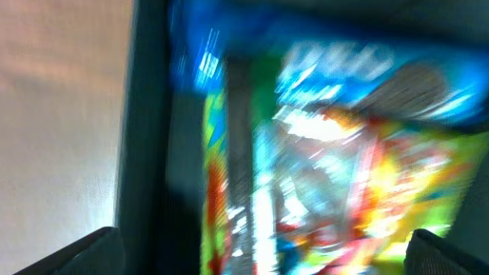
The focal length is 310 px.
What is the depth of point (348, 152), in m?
0.179
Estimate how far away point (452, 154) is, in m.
0.180
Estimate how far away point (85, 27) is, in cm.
20.0
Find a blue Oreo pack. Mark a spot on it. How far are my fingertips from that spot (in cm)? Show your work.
Where the fingertips would meet: pixel (258, 245), depth ≈ 9.5 cm
Blue Oreo pack: pixel (381, 73), depth ≈ 16.9 cm
Ahead = object depth - fingertip depth = 16.9 - 9.5 = 7.4 cm
Right of the fingertips ≈ 6.6 cm
Down from the fingertips ≈ -6.8 cm
Total distance = sqrt(ahead^2 + right^2 + down^2) = sqrt(7.4^2 + 6.6^2 + (-6.8)^2) = 12.0 cm
